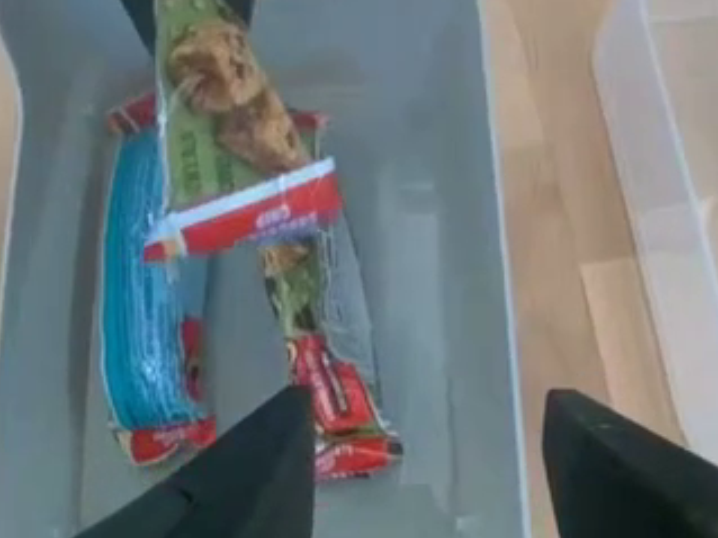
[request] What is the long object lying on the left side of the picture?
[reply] It is a snack-style packet with a blue side and red ends.
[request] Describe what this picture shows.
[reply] Colourful wrapped packets, one of them green and red and near the top, are seen in and over a grey plastic bin on a light wooden surface, with part of another bin at the right and dark gripper parts at the bottom.
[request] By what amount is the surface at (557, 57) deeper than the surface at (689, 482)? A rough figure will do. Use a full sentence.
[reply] The depth of the surface at (557, 57) exceeds that of the surface at (689, 482) by 214 mm.
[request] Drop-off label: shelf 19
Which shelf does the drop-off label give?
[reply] Shelf 19
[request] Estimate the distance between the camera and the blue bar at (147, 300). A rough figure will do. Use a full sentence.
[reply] From the lens, the blue bar at (147, 300) is about 229 mm away.
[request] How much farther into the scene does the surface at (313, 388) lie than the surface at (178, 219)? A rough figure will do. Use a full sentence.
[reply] Relative to the camera, the surface at (313, 388) is deeper than the surface at (178, 219) by 53 mm.
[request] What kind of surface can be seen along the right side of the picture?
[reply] A light wooden surface
